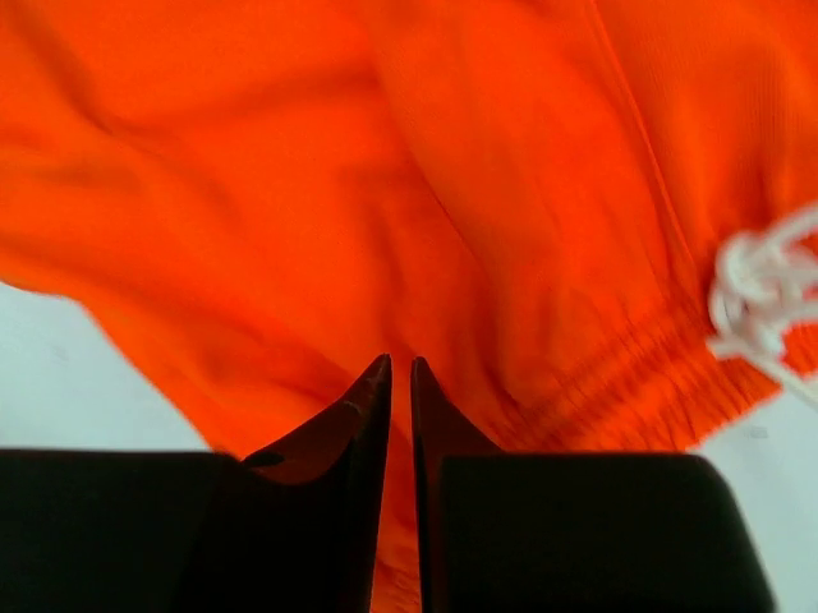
Question: How far must the end effector move forward until its tips are level with the drawstring?
A. 6 centimeters
B. 3 centimeters
Answer: B

Question: Compared with the jaws, is the drawstring on the left or the right?
A. right
B. left
Answer: A

